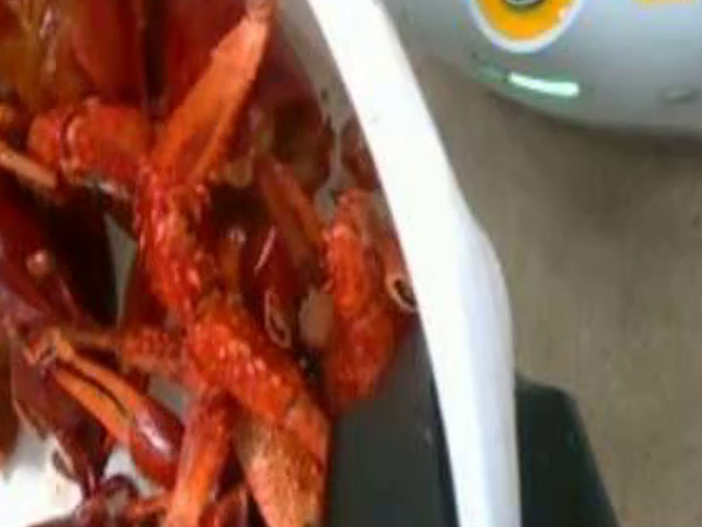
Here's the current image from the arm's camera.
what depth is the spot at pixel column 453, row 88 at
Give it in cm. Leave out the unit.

90.2

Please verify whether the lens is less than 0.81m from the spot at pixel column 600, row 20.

yes

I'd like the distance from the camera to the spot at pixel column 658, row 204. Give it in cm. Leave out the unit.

78.7

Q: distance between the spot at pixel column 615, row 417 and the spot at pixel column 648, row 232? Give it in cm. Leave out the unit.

14.1

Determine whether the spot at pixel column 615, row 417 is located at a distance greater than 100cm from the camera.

no

